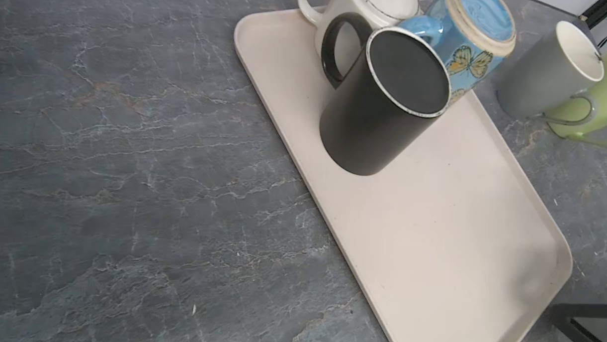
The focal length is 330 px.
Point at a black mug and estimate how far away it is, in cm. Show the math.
Location: (379, 110)
Endpoints: (335, 93), (449, 95)
Apparent size = √((449 − 335)² + (95 − 93)²) = 114 px
Actual size ≈ 9.2 cm
Depth = focal length × actual size ÷ apparent size = 330 × 9.2 ÷ 114 = 26.6 cm
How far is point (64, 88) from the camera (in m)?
0.242
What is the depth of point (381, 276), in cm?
29.4
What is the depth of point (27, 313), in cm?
19.2
